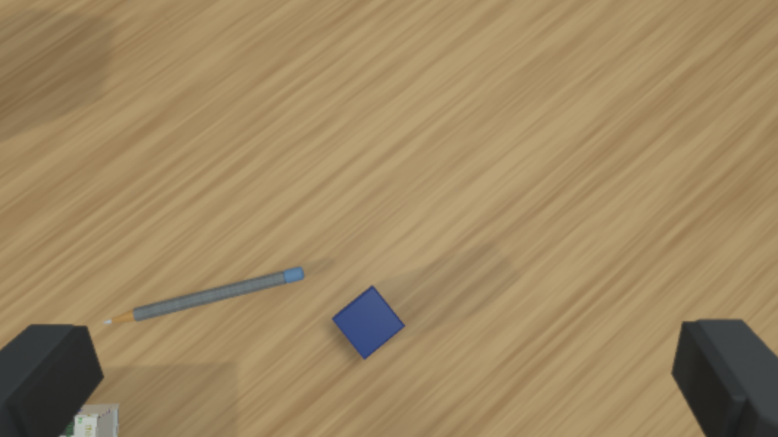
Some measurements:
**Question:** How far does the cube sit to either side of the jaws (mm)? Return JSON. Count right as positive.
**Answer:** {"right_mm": -24}

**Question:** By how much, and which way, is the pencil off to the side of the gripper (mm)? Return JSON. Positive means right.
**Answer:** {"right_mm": -105}

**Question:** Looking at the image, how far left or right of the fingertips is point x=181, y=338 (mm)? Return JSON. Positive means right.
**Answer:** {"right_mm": -121}

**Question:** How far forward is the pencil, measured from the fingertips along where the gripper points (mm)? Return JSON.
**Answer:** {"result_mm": 162}

